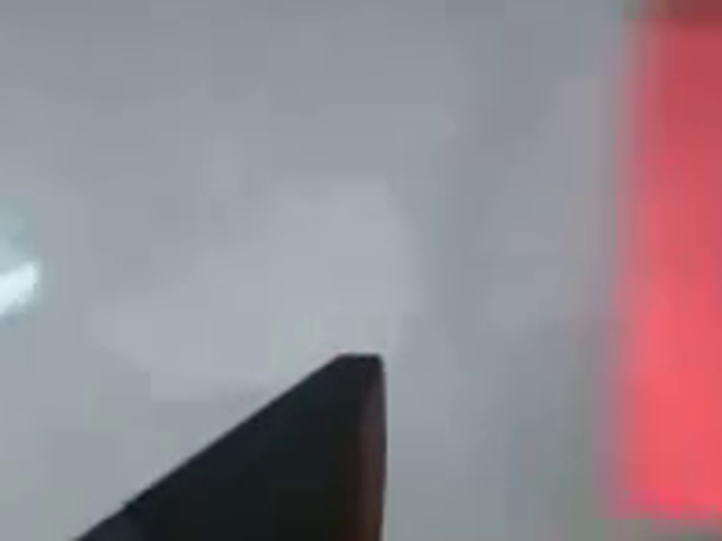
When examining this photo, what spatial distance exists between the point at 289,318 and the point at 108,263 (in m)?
0.024

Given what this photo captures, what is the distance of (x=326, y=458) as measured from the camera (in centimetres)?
8.6

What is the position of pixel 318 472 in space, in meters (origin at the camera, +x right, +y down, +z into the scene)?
(-0.003, 0.014, 0.083)

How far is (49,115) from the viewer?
5.84 inches

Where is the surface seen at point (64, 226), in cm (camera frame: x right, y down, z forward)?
(-3.7, -0.6, 15.6)

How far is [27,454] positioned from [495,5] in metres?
0.097

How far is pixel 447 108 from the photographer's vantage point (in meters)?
0.135

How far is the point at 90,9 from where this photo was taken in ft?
0.457

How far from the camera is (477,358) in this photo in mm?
150

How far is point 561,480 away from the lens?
15.7cm

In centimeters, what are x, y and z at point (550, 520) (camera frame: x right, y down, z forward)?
(2.6, 3.3, 16.0)

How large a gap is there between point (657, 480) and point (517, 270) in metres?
0.030

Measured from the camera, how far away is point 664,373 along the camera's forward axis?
0.400ft

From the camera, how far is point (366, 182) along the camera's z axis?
0.142 metres

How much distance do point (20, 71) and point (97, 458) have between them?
58 mm

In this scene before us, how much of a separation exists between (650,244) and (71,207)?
0.075 m

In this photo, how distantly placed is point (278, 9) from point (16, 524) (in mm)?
94

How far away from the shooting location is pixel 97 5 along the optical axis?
0.455 feet
